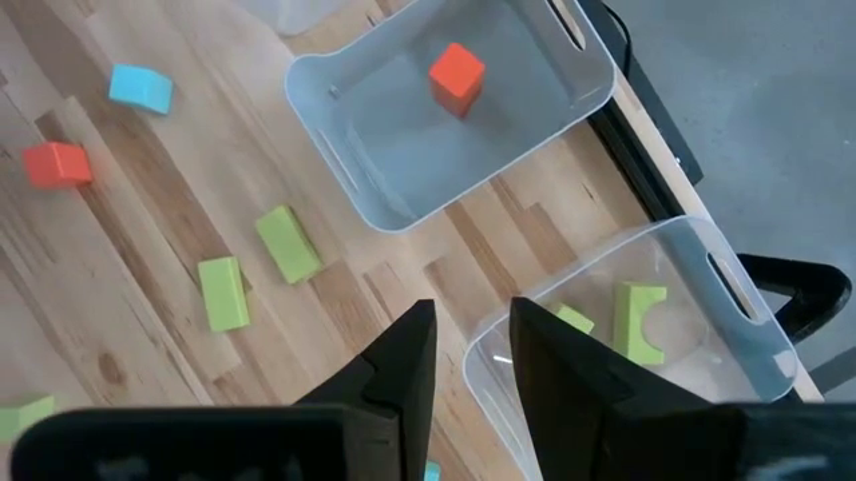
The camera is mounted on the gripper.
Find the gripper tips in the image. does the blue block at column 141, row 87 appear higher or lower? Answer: The blue block at column 141, row 87 is higher in the image.
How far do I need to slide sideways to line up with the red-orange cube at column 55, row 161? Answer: The TCP must translate sideways to align with the red-orange cube at column 55, row 161, by 0.327 m to the left.
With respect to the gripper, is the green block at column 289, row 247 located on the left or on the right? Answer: With respect to the fingers, the green block at column 289, row 247 is located on the left.
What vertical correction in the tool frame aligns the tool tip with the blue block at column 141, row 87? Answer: In gripper coordinates, the vertical correction needed to align with the blue block at column 141, row 87 is 0.050 m up.
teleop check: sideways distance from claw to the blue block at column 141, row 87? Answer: The arm's lateral step to align the jaws with the blue block at column 141, row 87 is 0.257 m to the left.
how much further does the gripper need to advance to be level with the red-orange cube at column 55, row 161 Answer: To be level with the red-orange cube at column 55, row 161, the gripper must still advance 0.259 m.
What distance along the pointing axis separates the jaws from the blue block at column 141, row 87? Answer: Along where the gripper points, the separation between its tips and the blue block at column 141, row 87 is 0.282 m.
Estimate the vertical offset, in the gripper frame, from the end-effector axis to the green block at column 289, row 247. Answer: The up/down move of the end effector in its own frame that lines it up with the green block at column 289, row 247 is 0.080 m down.
